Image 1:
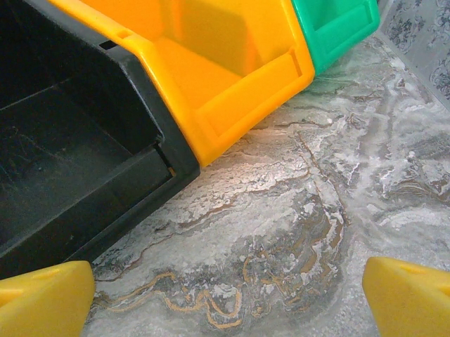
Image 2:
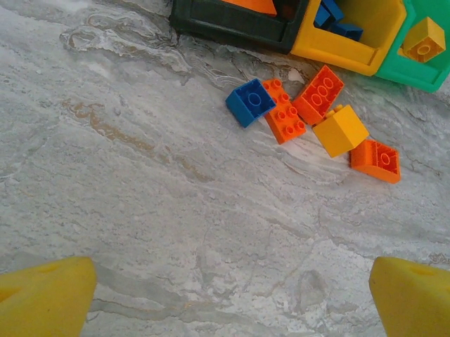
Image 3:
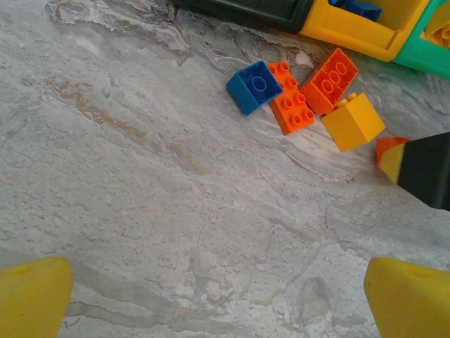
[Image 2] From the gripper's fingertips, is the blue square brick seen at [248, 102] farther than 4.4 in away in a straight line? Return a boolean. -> True
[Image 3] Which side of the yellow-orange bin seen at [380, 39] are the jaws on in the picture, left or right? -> Left.
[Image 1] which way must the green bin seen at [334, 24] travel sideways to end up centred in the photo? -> Left.
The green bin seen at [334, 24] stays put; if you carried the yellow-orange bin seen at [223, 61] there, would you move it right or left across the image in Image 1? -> Right.
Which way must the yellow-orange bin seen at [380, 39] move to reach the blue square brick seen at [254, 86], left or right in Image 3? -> Left.
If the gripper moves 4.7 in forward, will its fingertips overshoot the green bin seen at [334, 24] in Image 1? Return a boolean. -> False
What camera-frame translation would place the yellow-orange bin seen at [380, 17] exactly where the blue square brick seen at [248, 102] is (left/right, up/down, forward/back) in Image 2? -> Left: 6.0 in, down: 4.4 in, back: 2.5 in.
